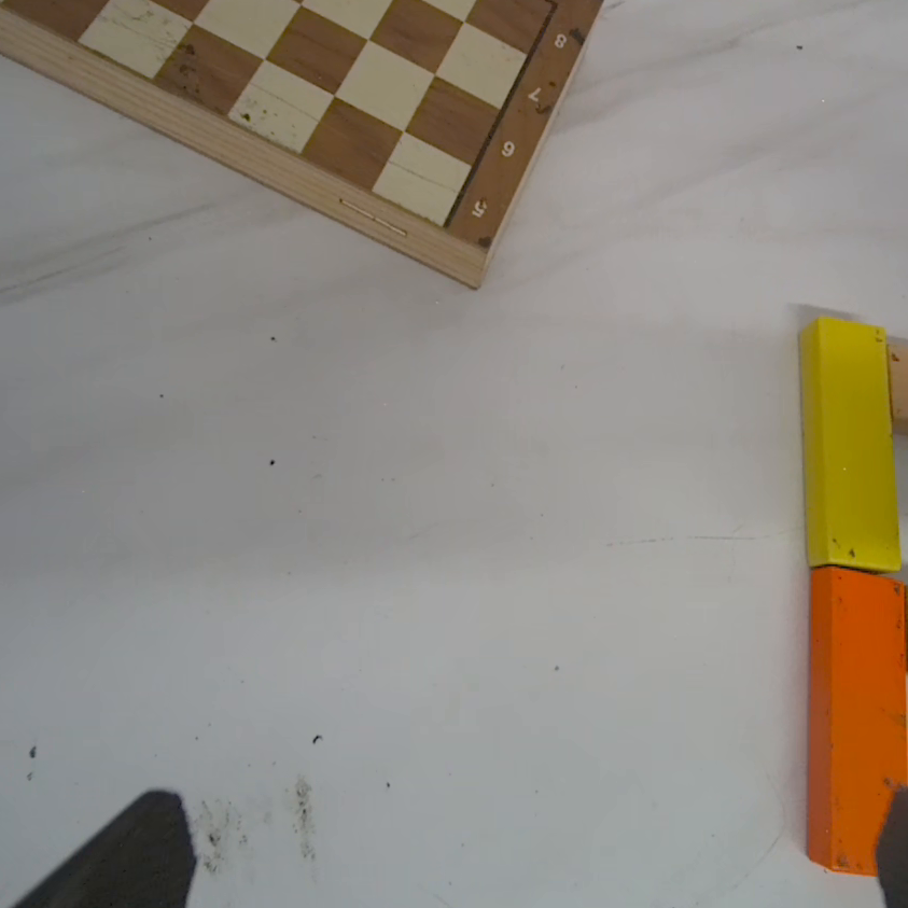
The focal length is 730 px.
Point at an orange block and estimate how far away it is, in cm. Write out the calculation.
Location: (853, 600)
Edges: (810, 720), (906, 721)
Size in pixels = √((906 - 810)² + (721 - 720)²) = 96 px
Physical size ≈ 3.2 cm
Depth = focal length · physical size / size in pixels = 730 · 3.2 / 96 = 24.3 cm
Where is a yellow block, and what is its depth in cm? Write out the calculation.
Location: (846, 399)
Edges: (846, 322), (854, 568)
Size in pixels = √((854 - 846)² + (568 - 322)²) = 246 px
Physical size ≈ 8.8 cm
Depth = focal length · physical size / size in pixels = 730 · 8.8 / 246 = 26.1 cm
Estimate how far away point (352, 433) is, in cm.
24.4
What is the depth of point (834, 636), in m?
0.24
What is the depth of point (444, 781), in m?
0.22
